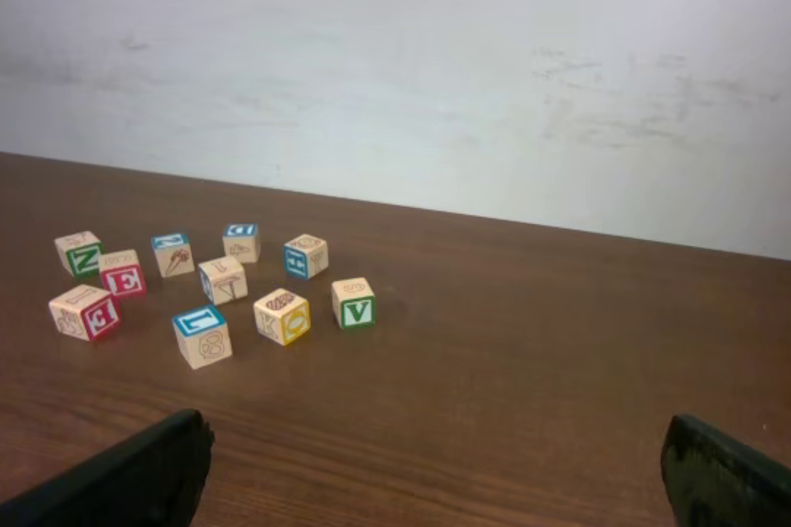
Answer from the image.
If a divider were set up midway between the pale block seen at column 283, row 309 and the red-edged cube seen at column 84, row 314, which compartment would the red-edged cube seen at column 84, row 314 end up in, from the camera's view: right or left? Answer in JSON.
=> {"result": "left"}
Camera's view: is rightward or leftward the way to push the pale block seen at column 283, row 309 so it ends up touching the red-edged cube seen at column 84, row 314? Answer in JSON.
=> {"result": "leftward"}
